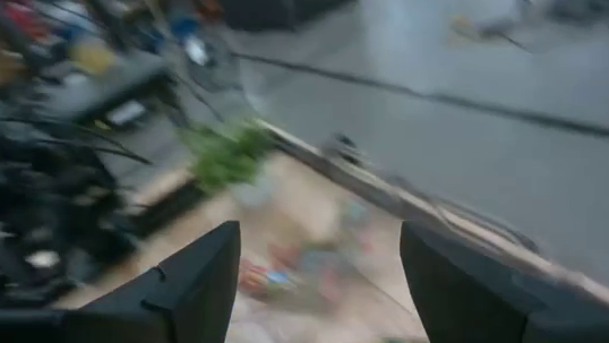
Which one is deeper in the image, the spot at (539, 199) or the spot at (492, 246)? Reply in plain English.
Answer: Looks like the spot at (539, 199).
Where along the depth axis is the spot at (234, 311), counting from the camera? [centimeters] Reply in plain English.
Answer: 45.5 cm or so.
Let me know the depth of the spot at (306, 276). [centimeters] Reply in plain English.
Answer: I'd estimate 43.0 cm.
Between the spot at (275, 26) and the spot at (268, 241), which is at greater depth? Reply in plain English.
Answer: The farther one is the spot at (275, 26).
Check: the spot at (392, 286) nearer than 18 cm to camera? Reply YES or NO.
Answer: NO
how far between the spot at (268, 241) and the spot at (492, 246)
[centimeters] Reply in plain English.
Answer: It comes to 28.7 cm.
